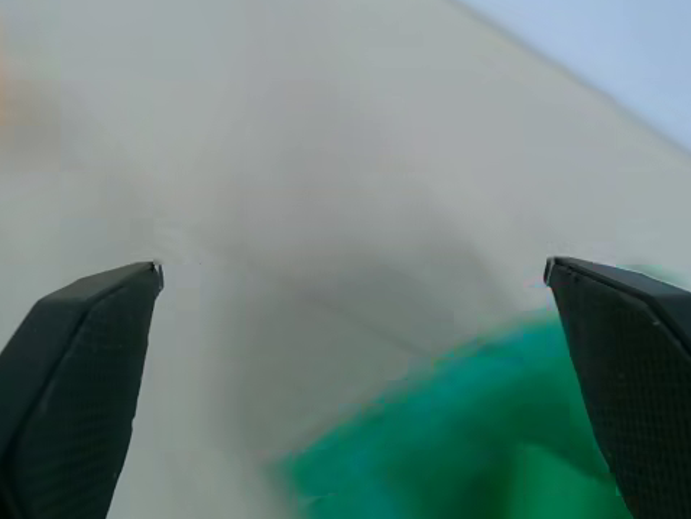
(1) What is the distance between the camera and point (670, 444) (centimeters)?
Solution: Point (670, 444) sits about 7.0cm away.
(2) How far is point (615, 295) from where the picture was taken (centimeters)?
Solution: I'd estimate 8.0cm.
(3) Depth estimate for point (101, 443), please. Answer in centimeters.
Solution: The camera is 7.4cm from point (101, 443).
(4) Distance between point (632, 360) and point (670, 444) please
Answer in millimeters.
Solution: Roughly 11mm in a straight line.
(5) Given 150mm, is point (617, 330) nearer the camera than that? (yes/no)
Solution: Yes
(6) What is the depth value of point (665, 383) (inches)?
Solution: It's 2.8in away.
